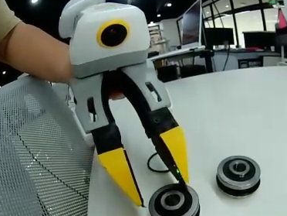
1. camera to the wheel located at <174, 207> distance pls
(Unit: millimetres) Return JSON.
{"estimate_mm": 103}
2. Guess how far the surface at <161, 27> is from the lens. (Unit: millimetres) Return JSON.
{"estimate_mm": 4171}
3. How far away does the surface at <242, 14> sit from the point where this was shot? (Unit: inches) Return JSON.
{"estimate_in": 105.4}
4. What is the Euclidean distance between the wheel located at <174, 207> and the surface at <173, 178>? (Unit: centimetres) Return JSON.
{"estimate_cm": 5.3}
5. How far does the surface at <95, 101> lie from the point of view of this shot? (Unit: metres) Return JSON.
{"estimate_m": 0.139}
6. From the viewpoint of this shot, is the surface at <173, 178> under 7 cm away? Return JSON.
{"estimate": false}
